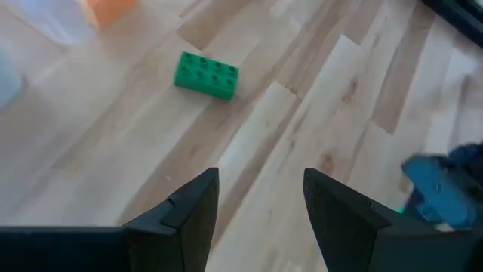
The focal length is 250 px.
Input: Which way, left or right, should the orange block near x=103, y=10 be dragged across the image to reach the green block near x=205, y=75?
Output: right
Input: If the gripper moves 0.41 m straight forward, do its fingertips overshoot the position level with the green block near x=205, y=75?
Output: yes
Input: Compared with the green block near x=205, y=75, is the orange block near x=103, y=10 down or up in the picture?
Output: up
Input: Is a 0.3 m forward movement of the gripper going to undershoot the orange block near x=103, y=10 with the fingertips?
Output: no
